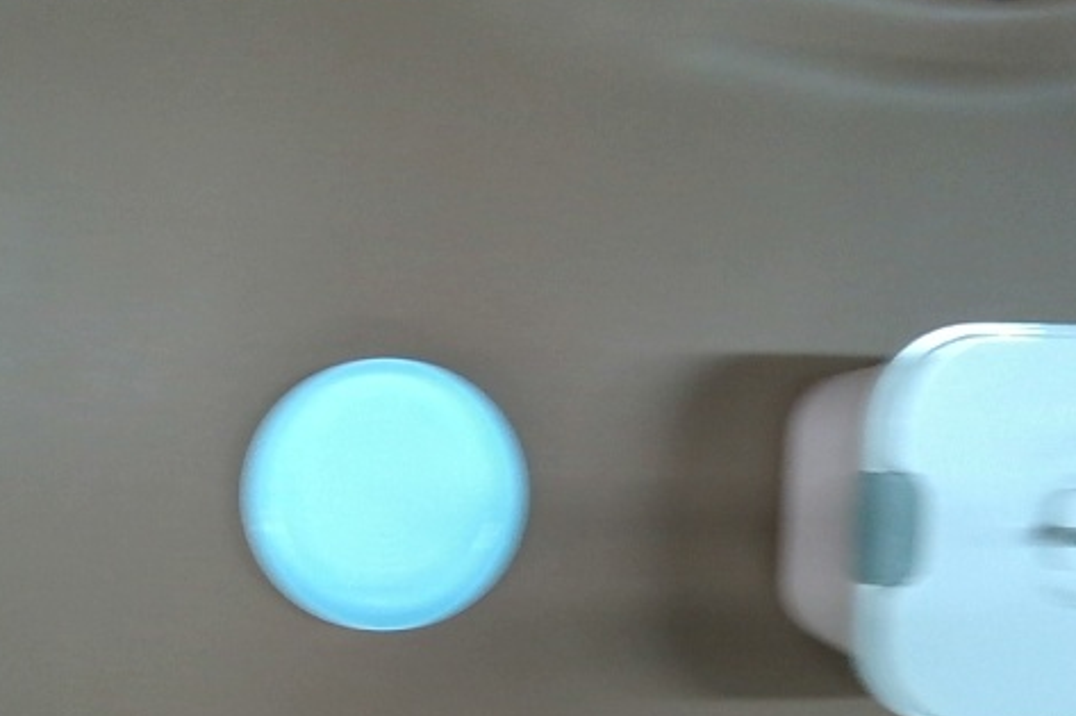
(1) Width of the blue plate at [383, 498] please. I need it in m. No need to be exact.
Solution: 0.20m
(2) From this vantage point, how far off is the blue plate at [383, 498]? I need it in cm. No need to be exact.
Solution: 62cm
